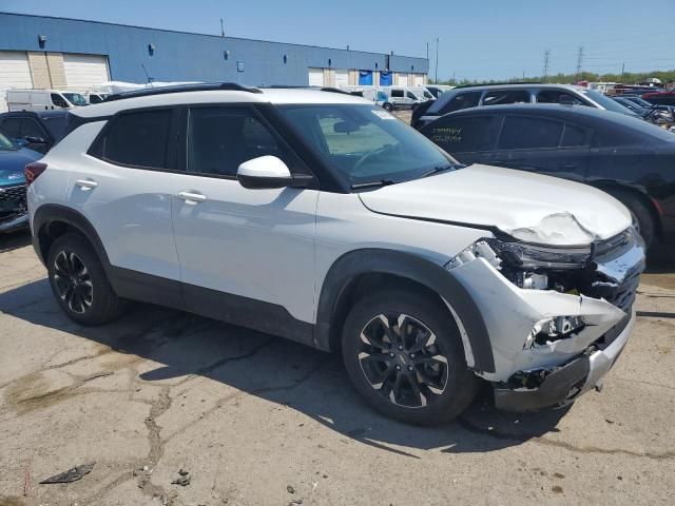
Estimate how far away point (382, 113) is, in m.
4.207
